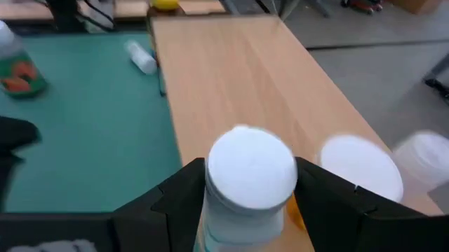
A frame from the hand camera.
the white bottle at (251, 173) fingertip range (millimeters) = 17
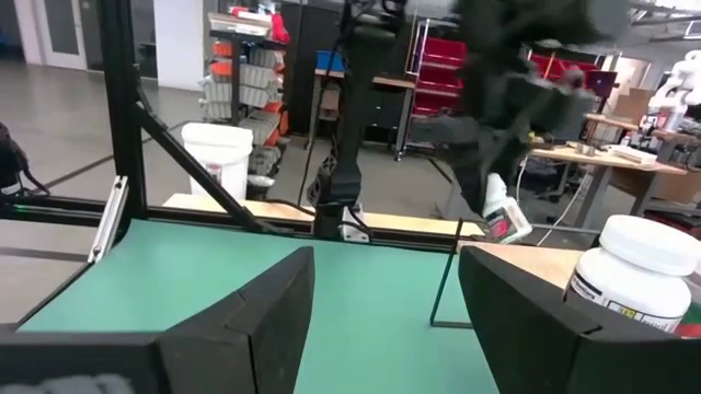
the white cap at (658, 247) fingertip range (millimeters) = 209
